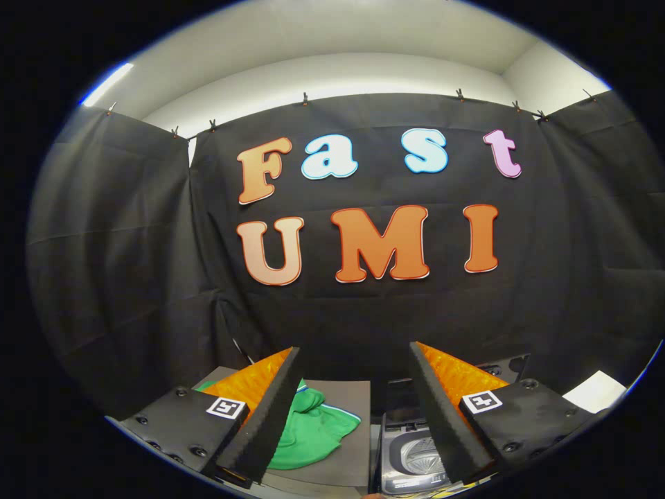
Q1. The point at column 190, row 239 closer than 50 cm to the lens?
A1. no

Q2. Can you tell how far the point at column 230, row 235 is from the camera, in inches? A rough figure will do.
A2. 40 in

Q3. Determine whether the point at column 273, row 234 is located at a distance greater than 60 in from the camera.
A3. no

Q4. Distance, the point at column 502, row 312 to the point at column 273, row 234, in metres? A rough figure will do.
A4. 1.08 m

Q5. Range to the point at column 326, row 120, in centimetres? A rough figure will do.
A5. 91 cm

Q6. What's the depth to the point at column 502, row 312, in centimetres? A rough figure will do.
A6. 76 cm

